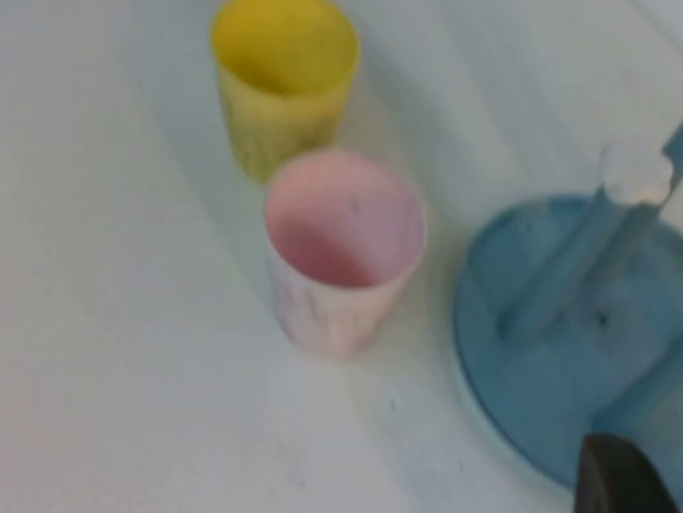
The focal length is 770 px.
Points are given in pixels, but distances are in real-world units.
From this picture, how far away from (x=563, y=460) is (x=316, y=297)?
16.6 cm

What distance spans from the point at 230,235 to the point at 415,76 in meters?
0.19

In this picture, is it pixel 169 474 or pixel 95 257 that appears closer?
pixel 169 474

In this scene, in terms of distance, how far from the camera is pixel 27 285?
424mm

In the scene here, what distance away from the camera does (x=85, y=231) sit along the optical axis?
447mm

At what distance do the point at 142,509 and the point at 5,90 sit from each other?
0.912 feet

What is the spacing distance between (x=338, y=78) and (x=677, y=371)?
242 millimetres

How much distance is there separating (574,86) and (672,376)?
28.4 centimetres

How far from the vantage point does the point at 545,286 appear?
0.39 metres

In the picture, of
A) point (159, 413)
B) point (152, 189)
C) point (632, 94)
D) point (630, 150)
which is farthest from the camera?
point (632, 94)

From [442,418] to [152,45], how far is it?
312 millimetres

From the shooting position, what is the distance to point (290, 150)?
0.45 meters

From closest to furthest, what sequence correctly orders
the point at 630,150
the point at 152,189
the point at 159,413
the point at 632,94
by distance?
the point at 630,150
the point at 159,413
the point at 152,189
the point at 632,94

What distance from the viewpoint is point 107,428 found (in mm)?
388

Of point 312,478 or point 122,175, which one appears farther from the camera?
point 122,175

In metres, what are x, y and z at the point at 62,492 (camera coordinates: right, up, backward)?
(-0.132, -0.112, -0.369)

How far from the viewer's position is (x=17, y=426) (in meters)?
0.38

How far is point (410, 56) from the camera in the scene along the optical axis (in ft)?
1.84

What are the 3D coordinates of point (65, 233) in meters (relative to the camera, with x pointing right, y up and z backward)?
(-0.156, 0.013, -0.445)

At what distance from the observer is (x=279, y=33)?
1.480 ft

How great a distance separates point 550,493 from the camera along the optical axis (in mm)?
400

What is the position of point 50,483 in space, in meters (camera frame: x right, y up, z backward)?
(-0.138, -0.108, -0.370)
